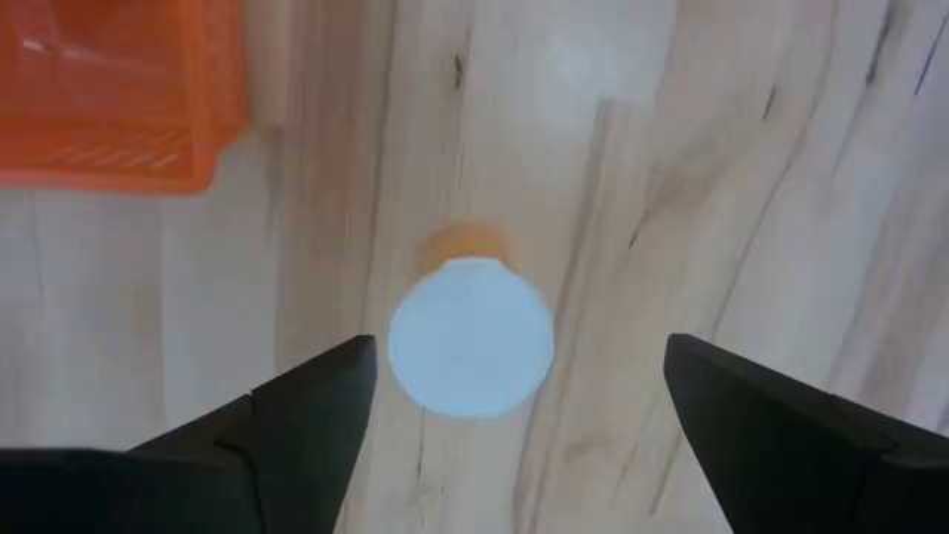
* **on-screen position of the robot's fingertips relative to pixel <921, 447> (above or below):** above
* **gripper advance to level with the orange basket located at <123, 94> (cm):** 7.9
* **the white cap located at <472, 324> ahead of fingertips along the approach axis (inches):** 0.7
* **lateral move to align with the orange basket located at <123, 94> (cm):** 13.3 to the left
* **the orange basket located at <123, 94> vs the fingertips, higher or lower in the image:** higher
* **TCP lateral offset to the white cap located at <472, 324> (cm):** 1.2 to the left
